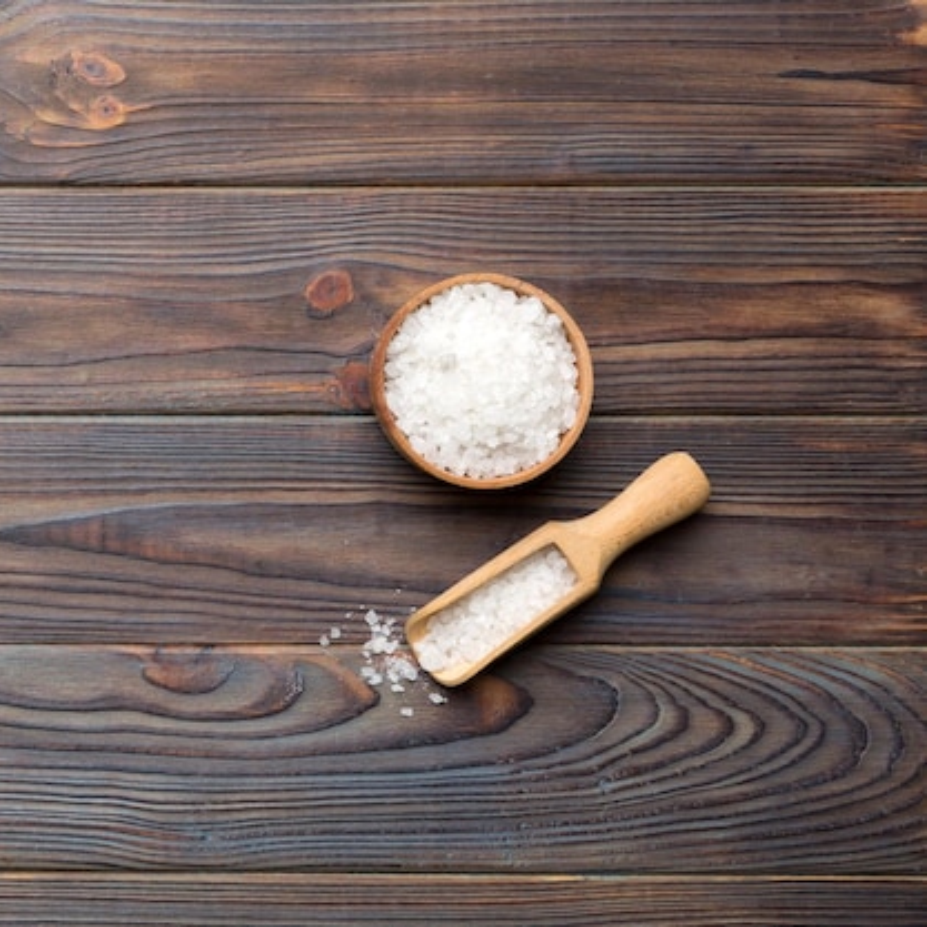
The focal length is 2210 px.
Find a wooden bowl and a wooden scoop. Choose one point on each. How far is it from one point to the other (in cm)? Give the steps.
Wooden bowl: at (403, 439), depth ≈ 88.0 cm
Wooden scoop: at (581, 554), depth ≈ 88.5 cm
Gap across the image ≈ 8.5 cm
Depth gap = 88.5 - 88.0 = 0.5 cm
Distance = √(gap across the image² + depth gap²) = √(8.5² + 0.5²) = 8.5 cm
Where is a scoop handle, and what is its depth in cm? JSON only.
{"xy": [645, 507], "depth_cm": 88.6}
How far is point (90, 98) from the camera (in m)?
0.911
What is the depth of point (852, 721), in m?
0.902
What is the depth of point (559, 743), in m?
0.901
